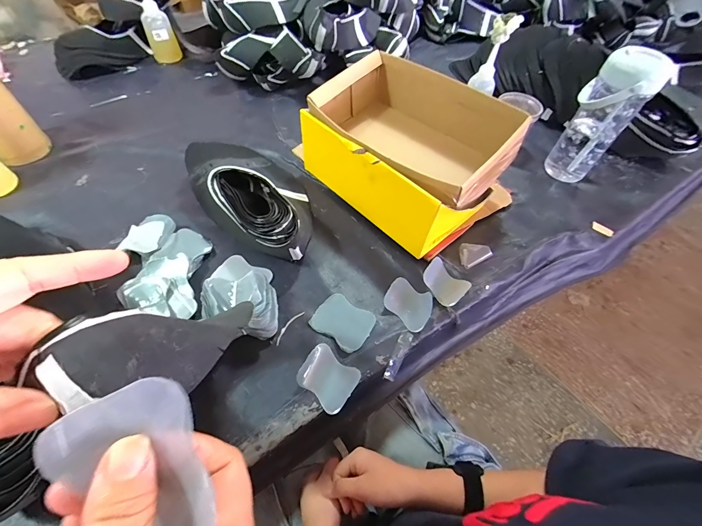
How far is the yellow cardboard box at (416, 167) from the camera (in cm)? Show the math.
Endpoints: (337, 76), (502, 208)
Real span ≈ 35.6 cm
Span in the image = sqrt((502 - 337)^2 + (208 - 76)^2) = 211 px
Focal length ≈ 320 px
Distance = focal length * real span / span in the image = 320 * 35.6 / 211 = 54.0 cm
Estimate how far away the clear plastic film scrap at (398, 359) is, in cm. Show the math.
Endpoints: (409, 332), (388, 380)
Real span ≈ 7.0 cm
Span in the image = sqrt((409 - 388)^2 + (380 - 332)^2) = 52 px
Distance = focal length * real span / span in the image = 320 * 7.0 / 52 = 43.1 cm
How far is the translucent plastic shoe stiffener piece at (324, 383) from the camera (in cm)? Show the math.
Endpoints: (304, 360), (349, 397)
Real span ≈ 7.1 cm
Span in the image = sqrt((349 - 304)^2 + (397 - 360)^2) = 58 px
Distance = focal length * real span / span in the image = 320 * 7.1 / 58 = 39.2 cm
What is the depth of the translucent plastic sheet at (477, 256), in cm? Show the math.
Endpoints: (459, 253), (492, 253)
Real span ≈ 5.3 cm
Span in the image = 492 - 459 = 33 px
Distance = focal length * real span / span in the image = 320 * 5.3 / 33 = 51.4 cm
